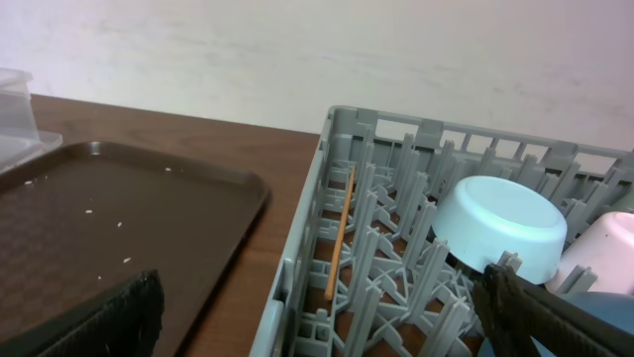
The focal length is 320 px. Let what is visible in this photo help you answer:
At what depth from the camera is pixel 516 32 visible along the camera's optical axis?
1.683ft

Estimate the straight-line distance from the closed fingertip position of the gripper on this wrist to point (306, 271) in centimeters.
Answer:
18.9

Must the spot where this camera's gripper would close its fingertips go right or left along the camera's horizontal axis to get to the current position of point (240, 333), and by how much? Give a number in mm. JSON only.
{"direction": "left", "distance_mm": 60}

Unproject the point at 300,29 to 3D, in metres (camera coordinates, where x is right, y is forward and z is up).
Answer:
(-0.023, 0.541, 0.249)

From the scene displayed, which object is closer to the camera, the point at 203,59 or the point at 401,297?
the point at 401,297

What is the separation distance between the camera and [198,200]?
15.74 inches

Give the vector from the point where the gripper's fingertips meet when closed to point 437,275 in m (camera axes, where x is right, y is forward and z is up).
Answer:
(0.097, 0.157, -0.042)

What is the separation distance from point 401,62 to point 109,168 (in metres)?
0.482

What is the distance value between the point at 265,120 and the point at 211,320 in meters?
0.425

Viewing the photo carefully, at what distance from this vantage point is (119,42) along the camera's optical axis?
57.7cm

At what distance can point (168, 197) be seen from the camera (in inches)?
15.60

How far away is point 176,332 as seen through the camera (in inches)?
9.84

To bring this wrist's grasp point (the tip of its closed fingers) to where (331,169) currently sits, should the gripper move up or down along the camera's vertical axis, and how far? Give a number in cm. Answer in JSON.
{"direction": "up", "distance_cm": 4.7}

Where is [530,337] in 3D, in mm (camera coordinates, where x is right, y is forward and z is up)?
(51, 75, -38)

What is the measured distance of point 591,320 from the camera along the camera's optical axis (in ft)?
0.205

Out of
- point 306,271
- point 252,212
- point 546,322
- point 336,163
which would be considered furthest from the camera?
point 336,163

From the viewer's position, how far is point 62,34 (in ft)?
1.903

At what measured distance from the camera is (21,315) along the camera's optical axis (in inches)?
9.74

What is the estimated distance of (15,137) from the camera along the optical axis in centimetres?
45.4

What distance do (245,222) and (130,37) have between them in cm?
44.0

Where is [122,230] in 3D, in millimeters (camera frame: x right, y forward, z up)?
(-204, 339, -57)

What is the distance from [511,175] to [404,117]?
0.162 m

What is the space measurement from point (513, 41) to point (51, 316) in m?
0.682

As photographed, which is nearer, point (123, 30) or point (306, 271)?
point (306, 271)

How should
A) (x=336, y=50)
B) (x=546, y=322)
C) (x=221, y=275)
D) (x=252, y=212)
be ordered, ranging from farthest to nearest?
(x=336, y=50)
(x=252, y=212)
(x=221, y=275)
(x=546, y=322)

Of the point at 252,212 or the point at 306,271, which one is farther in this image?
the point at 252,212

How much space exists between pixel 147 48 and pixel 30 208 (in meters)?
0.352
